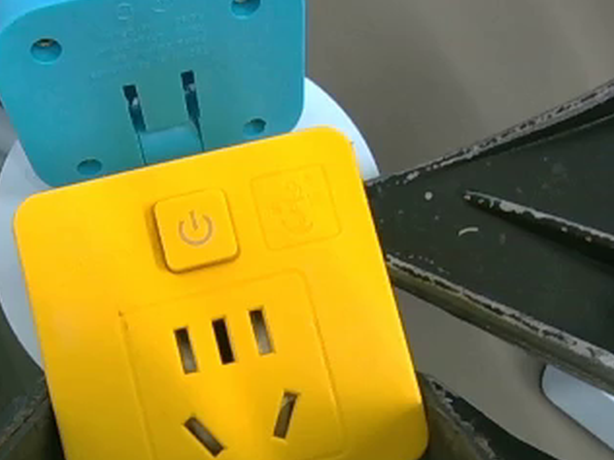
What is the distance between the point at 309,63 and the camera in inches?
11.25

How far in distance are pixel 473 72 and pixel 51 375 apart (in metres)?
0.25

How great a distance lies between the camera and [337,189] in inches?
5.11

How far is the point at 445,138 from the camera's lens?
0.999ft

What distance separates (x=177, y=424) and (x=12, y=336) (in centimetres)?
10.4

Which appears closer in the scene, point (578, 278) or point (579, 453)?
point (578, 278)

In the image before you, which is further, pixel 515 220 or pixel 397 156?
pixel 397 156

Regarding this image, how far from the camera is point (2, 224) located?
178mm

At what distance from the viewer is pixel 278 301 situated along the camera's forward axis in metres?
0.12

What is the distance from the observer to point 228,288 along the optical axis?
0.404 ft

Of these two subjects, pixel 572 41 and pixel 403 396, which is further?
pixel 572 41

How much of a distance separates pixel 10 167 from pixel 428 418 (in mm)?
120

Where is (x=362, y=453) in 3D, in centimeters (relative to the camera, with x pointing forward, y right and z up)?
(12.1, 0.9, -3.6)

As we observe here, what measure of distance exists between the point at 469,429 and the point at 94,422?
0.06 metres

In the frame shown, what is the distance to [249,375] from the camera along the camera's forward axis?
4.74 inches

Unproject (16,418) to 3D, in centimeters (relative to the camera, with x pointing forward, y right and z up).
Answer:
(11.2, -4.5, -2.9)

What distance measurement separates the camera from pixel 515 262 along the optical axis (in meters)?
0.17

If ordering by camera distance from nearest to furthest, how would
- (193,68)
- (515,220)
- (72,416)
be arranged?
(72,416)
(193,68)
(515,220)

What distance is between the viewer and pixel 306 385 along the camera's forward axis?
122mm

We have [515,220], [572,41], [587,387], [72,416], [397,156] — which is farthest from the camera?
[572,41]

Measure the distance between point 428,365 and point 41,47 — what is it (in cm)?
17.3

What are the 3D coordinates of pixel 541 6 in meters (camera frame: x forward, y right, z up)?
(0.362, 0.105, 0.100)

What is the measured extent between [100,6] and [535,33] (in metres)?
0.26
